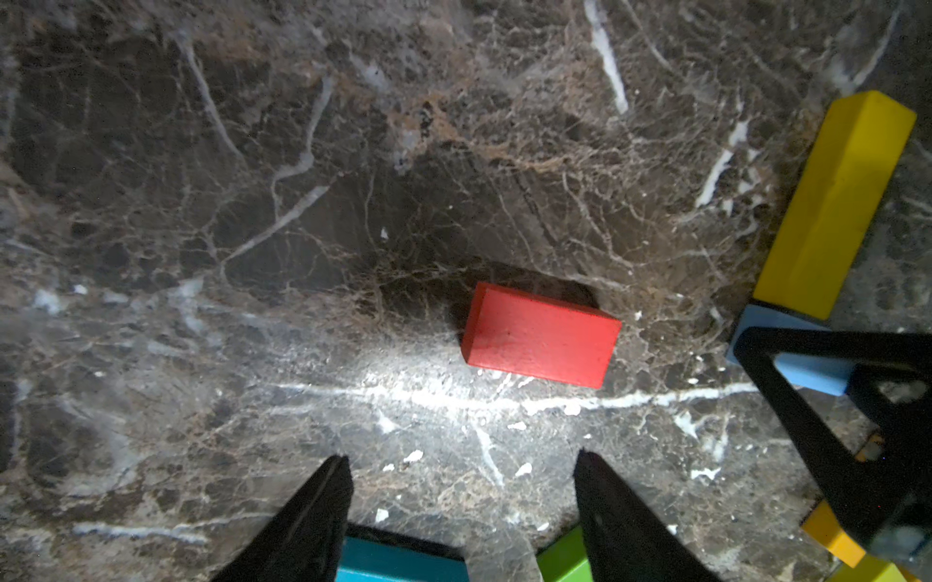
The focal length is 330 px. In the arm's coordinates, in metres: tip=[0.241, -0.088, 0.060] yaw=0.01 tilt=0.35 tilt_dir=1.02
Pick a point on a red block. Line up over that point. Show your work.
Red block: pixel (535, 336)
Spot straight below the gripper: (437, 388)
Gap right in the picture ~ 0.037 m
Gap up in the picture ~ 0.025 m
Picture right, in the arm's axes = (cos(yaw), sin(yaw)) = (cos(0.01), sin(0.01)) = (1.000, 0.010)
Picture up, in the arm's axes = (-sin(yaw), cos(yaw)) = (-0.010, 1.000)
Move = gap right * picture right + gap up * picture up = 0.037 * (1.000, 0.010) + 0.025 * (-0.010, 1.000) = (0.037, 0.025) m
New position = tip + move = (0.241, -0.088) + (0.037, 0.025) = (0.278, -0.063) m
Distance to move = sqrt(0.037**2 + 0.025**2) = 0.045 m
Lined up before the move (within 0.02 m)? 0.045 >= 0.02, so no
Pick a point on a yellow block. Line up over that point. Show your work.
Yellow block: pixel (836, 158)
Spot straight below the gripper: (437, 388)
Gap right in the picture ~ 0.172 m
Gap up in the picture ~ 0.090 m
Picture right, in the arm's axes = (cos(yaw), sin(yaw)) = (cos(0.01), sin(0.01)) = (1.000, 0.010)
Picture up, in the arm's axes = (-sin(yaw), cos(yaw)) = (-0.010, 1.000)
Move = gap right * picture right + gap up * picture up = 0.172 * (1.000, 0.010) + 0.090 * (-0.010, 1.000) = (0.171, 0.092) m
New position = tip + move = (0.241, -0.088) + (0.171, 0.092) = (0.412, 0.004) m
Distance to move = sqrt(0.171**2 + 0.092**2) = 0.194 m
Lined up before the move (within 0.02 m)? 0.194 >= 0.02, so no
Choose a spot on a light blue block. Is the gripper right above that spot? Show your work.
Light blue block: pixel (823, 374)
Spot straight below the gripper: (437, 388)
Gap right in the picture ~ 0.179 m
Gap up in the picture ~ 0.000 m
Picture right, in the arm's axes = (cos(yaw), sin(yaw)) = (cos(0.01), sin(0.01)) = (1.000, 0.010)
Picture up, in the arm's axes = (-sin(yaw), cos(yaw)) = (-0.010, 1.000)
Move = gap right * picture right + gap up * picture up = 0.179 * (1.000, 0.010) + 0.000 * (-0.010, 1.000) = (0.179, 0.002) m
New position = tip + move = (0.241, -0.088) + (0.179, 0.002) = (0.420, -0.086) m
Distance to move = sqrt(0.179**2 + 0.002**2) = 0.179 m
Lined up (within 0.02 m)? 0.179 >= 0.02, so no
